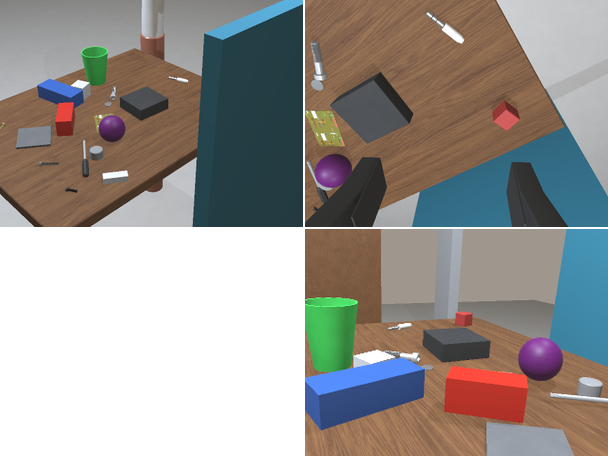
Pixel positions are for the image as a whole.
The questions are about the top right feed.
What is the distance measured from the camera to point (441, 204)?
995 mm

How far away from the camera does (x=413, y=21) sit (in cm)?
34.6

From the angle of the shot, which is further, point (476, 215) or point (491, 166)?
point (491, 166)

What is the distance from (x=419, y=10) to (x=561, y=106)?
1069mm

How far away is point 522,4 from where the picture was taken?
0.968 meters

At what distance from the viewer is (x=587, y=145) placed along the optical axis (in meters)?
1.343

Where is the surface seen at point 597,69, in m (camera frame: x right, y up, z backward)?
(0.662, 0.205, -1.100)

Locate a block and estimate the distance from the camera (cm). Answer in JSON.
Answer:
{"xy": [505, 116], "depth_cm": 38.8}

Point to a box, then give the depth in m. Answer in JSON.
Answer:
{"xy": [372, 108], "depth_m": 0.393}

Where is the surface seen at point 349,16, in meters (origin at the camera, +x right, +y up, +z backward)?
(-0.157, 0.142, -0.347)

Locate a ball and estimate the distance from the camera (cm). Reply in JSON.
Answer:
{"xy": [333, 170], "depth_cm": 45.0}

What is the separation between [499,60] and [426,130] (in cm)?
19.0

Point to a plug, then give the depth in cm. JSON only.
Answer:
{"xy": [447, 29], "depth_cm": 33.7}

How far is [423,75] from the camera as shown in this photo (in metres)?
0.391

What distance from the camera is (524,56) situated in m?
0.365

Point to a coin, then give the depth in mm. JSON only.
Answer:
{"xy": [317, 84], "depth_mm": 410}

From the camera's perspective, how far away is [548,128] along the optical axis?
0.435 m

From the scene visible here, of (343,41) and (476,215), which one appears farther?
(476,215)

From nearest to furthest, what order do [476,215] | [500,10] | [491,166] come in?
[500,10] → [476,215] → [491,166]

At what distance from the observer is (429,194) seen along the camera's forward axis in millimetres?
1095

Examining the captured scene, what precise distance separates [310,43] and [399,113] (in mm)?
174

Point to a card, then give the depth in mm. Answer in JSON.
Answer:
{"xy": [325, 127], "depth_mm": 463}

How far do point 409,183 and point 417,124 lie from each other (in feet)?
0.549
